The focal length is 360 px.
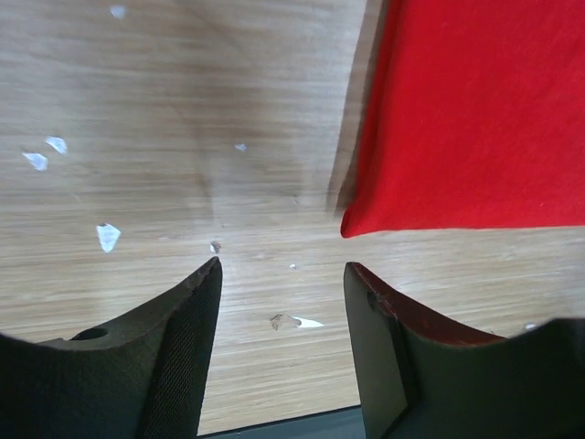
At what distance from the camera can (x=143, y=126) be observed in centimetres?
13.0

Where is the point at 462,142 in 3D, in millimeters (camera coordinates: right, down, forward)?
(71, -33, 150)

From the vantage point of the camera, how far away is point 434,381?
0.205 ft

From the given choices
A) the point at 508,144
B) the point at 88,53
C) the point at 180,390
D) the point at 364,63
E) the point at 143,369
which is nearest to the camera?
the point at 143,369

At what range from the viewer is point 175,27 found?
4.46 inches

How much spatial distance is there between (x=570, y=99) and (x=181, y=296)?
17.3cm

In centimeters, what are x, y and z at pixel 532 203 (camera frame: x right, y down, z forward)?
(12.0, -0.9, 17.8)

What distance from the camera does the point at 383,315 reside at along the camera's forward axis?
0.300ft

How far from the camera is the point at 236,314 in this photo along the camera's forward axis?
210mm

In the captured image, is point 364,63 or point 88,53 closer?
point 88,53

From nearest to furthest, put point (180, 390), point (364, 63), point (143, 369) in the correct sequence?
point (143, 369) < point (180, 390) < point (364, 63)

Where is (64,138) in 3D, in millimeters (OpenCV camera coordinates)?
(-81, -29, 126)

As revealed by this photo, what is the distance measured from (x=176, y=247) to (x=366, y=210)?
90 millimetres

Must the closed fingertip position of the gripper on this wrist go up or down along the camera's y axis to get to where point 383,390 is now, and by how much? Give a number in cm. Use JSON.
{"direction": "down", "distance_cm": 2.6}

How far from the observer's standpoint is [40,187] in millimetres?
135

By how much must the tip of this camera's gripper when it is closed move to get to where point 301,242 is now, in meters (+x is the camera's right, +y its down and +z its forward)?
(0.007, -0.007, 0.037)

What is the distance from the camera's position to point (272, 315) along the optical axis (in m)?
0.220

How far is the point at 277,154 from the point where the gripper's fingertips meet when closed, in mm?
47

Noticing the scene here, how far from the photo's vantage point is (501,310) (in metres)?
0.287

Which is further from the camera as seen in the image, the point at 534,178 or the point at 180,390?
the point at 534,178

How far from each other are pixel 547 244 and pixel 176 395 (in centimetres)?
25.8

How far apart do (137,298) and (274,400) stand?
0.165 meters

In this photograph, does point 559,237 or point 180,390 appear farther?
point 559,237

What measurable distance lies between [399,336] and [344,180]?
0.098 meters

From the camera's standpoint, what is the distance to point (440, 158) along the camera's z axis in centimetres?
15.3

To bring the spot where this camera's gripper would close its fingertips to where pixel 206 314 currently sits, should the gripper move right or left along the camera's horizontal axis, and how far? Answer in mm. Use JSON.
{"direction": "left", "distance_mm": 25}

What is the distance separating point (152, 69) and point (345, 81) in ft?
0.229
